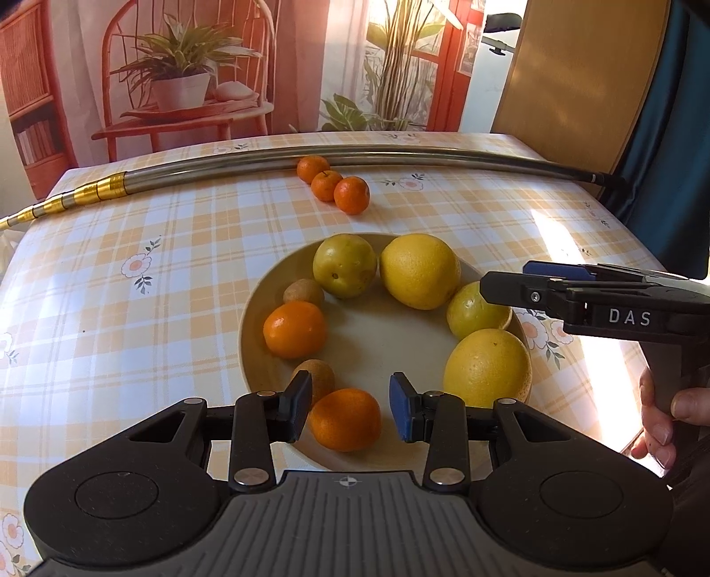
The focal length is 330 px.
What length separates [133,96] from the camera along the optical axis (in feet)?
1.773

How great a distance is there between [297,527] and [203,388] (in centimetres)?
17.1

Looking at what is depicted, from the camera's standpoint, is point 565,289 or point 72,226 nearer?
point 565,289

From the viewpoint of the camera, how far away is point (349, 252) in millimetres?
222

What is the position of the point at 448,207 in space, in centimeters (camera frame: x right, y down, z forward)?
(11.8, -10.7, 36.4)

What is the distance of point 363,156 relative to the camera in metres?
0.388

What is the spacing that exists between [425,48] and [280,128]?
16.20 inches

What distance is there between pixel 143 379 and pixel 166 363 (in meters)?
0.021

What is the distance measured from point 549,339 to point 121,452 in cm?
29.7

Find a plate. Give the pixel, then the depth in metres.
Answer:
(251,329), 0.197 metres

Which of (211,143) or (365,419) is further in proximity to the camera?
(211,143)

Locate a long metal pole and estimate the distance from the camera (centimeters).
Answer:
(222, 164), 34.5 centimeters

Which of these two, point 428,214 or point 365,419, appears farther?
point 428,214

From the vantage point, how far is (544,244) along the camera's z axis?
342mm

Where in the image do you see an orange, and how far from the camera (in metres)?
[345,420], 0.147 metres

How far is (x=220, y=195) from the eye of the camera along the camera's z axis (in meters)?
0.333

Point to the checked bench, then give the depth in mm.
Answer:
[178, 249], 274 mm

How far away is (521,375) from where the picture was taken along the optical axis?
166mm

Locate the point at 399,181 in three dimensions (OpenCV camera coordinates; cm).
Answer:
(6.4, -14.6, 39.0)

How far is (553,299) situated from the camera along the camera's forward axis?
0.147 metres

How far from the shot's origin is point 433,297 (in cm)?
21.8
